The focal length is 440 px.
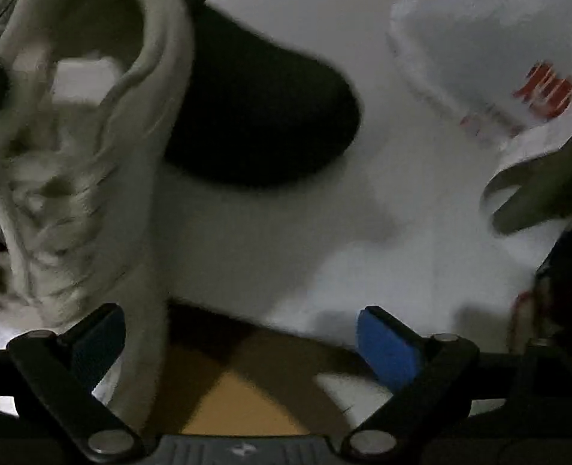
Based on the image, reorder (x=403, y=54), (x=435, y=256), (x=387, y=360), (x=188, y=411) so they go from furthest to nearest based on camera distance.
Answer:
(x=403, y=54)
(x=435, y=256)
(x=188, y=411)
(x=387, y=360)

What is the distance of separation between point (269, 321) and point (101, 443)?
0.210 metres

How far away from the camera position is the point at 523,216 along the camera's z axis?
0.275m

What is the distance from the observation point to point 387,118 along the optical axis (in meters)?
0.340

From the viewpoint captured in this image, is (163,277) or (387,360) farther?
(163,277)

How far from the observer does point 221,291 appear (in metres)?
0.268

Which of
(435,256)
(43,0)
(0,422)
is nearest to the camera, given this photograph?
(0,422)

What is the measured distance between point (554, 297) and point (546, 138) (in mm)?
110

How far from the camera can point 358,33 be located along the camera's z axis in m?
0.384

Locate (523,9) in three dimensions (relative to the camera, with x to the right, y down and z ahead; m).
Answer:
(0.154, -0.137, 0.228)

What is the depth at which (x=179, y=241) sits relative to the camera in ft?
0.918

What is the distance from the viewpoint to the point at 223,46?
10.50 inches

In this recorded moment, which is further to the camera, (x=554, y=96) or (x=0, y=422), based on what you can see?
(x=554, y=96)

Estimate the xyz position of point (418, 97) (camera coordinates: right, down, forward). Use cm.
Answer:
(11.3, -11.2, 35.4)

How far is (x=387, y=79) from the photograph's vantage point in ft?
1.180

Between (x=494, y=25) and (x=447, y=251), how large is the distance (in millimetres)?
158

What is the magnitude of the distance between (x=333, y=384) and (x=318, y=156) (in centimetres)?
14.1

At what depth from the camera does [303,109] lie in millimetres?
266

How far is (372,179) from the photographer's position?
313 millimetres

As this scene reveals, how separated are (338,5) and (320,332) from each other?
12.52 inches

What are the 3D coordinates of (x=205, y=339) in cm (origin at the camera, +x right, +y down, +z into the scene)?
(-4.7, 6.4, 25.7)

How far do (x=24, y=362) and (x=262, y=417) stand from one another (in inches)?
7.39

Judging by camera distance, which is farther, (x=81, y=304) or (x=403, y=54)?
(x=403, y=54)
